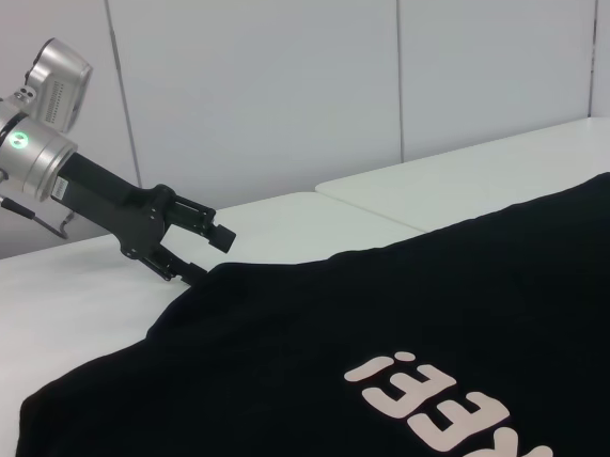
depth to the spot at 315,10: 87 cm
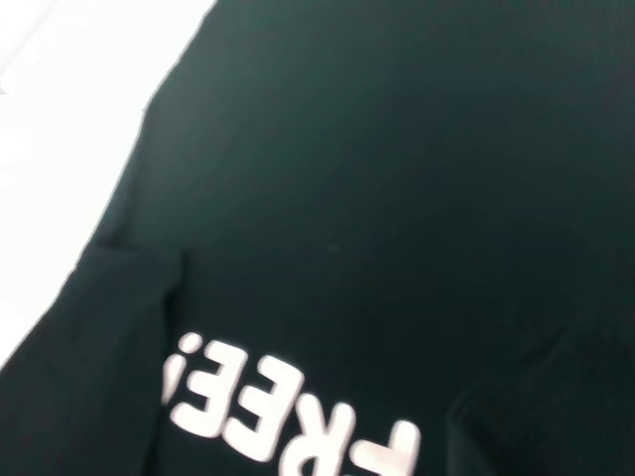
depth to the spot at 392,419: 31 cm
